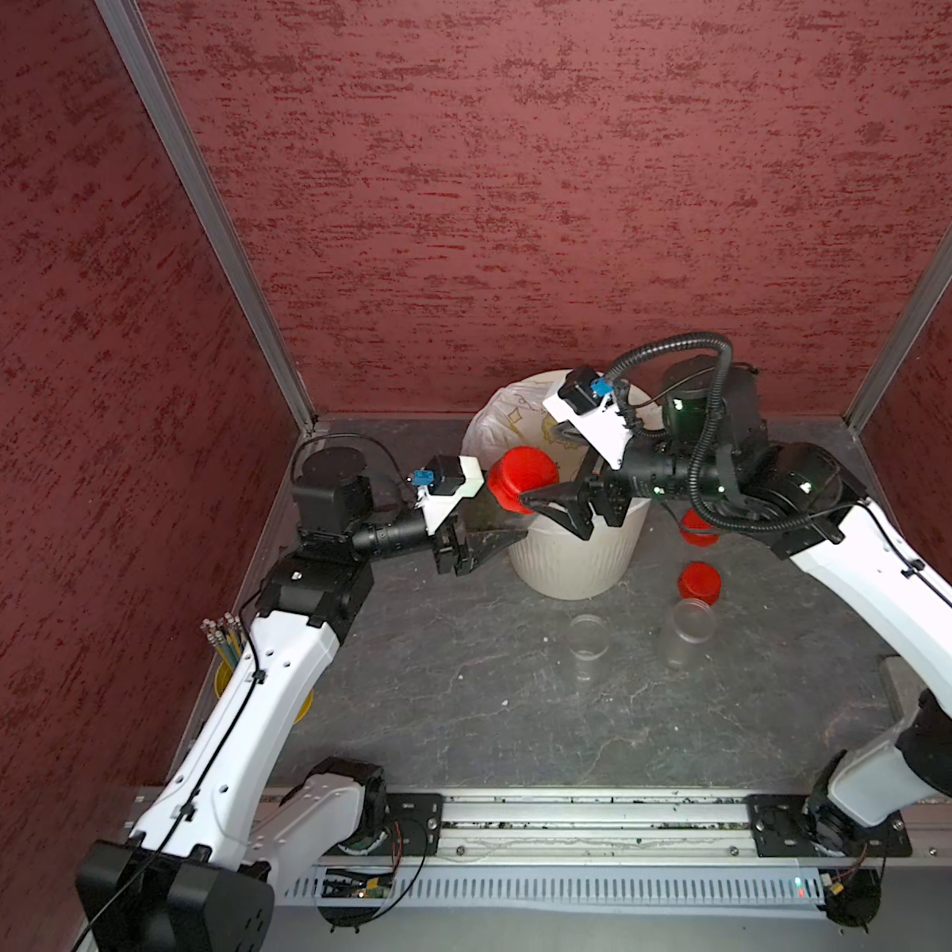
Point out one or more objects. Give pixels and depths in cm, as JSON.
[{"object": "aluminium mounting rail", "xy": [481, 826], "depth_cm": 76.7}]
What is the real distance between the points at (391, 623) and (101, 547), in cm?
40.3
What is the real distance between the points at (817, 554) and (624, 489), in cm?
17.1
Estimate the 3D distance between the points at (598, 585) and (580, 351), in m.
0.461
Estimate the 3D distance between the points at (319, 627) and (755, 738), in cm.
64.8
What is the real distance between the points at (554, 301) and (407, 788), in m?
0.812
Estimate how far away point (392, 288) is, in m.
1.026
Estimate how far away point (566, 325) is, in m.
1.084
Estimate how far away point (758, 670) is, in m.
0.897
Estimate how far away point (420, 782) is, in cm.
79.2
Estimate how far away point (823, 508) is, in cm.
42.9
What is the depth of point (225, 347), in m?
0.976
